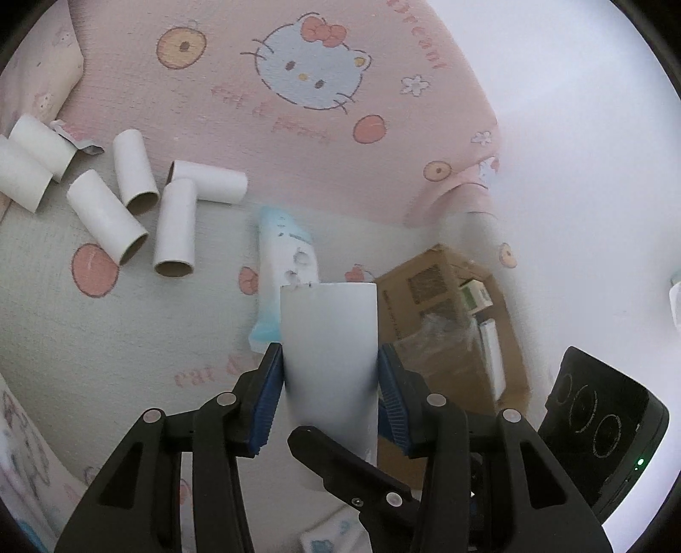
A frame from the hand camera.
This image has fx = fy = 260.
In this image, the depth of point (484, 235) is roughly 48.5 cm.
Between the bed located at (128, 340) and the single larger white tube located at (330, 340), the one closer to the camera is the single larger white tube.
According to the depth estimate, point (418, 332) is 22.9 cm from the camera.
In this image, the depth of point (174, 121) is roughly 25.1 cm.
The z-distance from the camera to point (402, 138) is 46.3 cm.
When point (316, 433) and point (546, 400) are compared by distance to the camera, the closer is point (316, 433).
